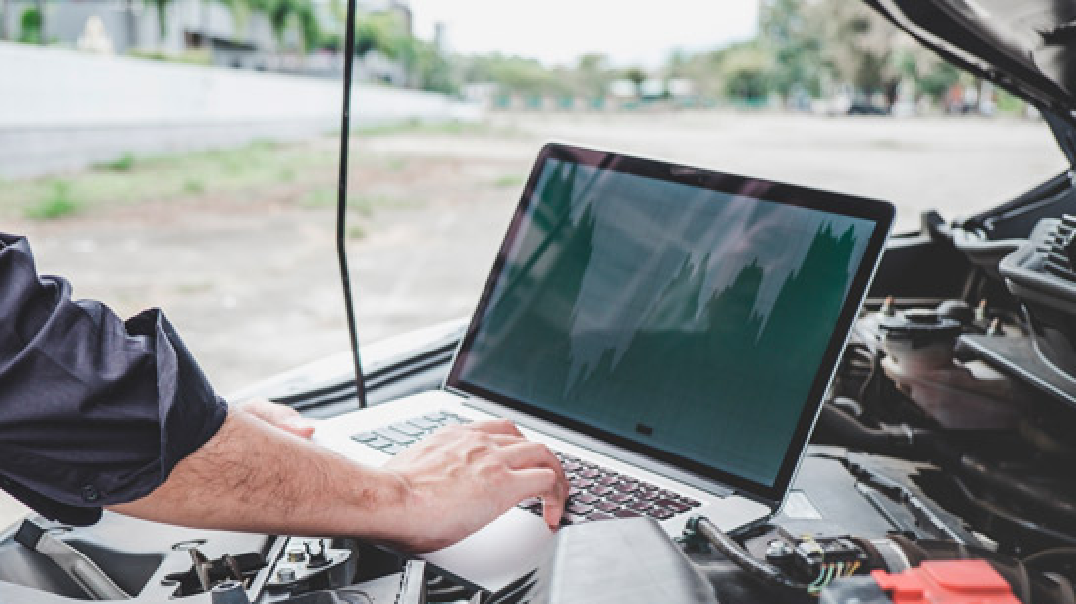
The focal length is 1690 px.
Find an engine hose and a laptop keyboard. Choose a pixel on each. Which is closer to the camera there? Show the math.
Engine hose: at (742, 555), depth: about 101.2 cm
Laptop keyboard: at (581, 478), depth: about 135.1 cm
Depths: 101.2 < 135.1
Closer: engine hose
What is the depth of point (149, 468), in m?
1.032
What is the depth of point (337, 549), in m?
1.163
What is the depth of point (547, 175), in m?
1.491
